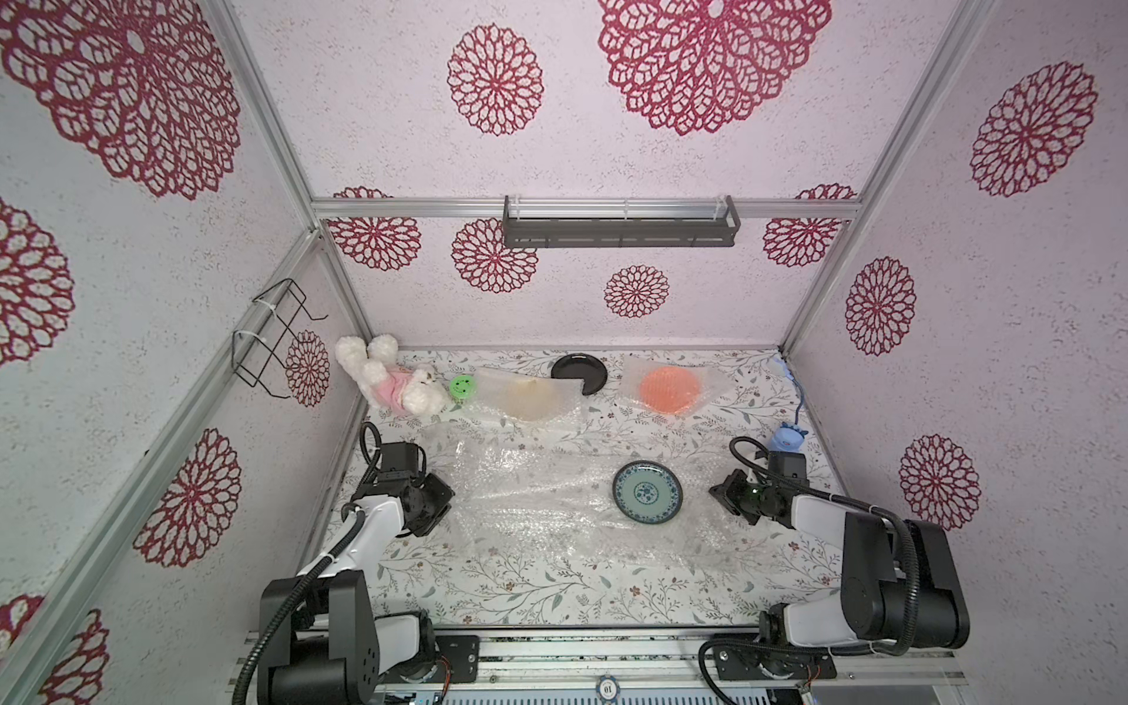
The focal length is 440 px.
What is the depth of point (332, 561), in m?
0.465
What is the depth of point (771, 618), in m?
0.688
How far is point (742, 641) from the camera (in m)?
0.768
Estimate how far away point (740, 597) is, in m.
0.821
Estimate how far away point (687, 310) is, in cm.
118.5
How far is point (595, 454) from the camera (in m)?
1.017
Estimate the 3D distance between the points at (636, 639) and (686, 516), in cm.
25.5
